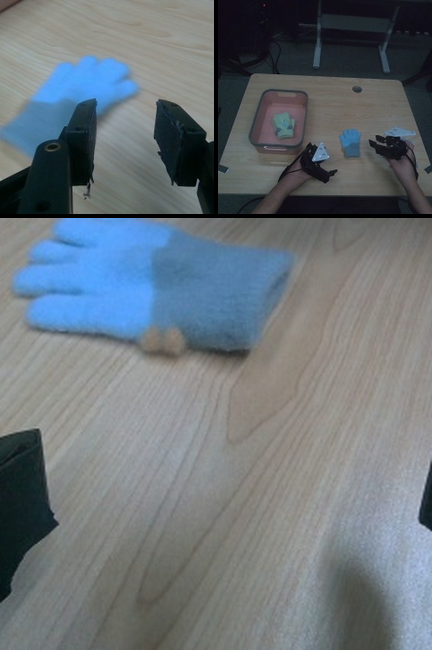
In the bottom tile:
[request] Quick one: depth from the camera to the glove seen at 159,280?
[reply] 16.9 cm
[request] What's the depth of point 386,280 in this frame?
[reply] 18.7 cm
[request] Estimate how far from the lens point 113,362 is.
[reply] 15.9 cm
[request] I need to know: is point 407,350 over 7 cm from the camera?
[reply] yes
